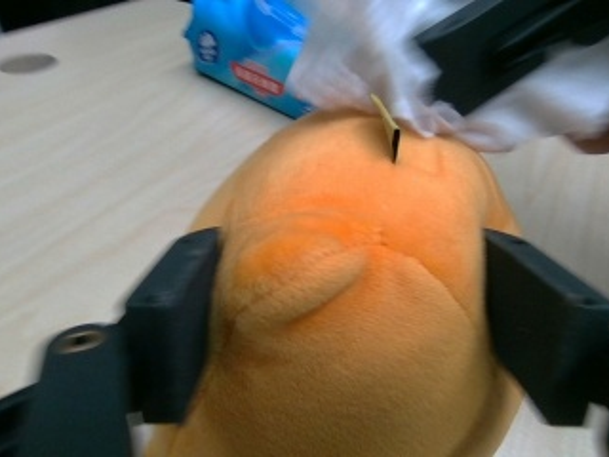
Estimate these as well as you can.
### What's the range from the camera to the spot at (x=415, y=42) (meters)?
The distance from the camera to the spot at (x=415, y=42) is 0.096 m.

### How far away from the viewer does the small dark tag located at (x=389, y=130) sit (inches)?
The small dark tag located at (x=389, y=130) sits 3.8 in from the camera.

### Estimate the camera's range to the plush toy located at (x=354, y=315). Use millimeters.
The plush toy located at (x=354, y=315) has a depth from the camera of 73 mm.

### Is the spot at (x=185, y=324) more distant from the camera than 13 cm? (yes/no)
no

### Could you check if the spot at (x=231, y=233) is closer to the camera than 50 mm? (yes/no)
no

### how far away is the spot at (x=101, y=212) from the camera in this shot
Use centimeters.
In camera coordinates, the spot at (x=101, y=212) has a depth of 23.9 cm.

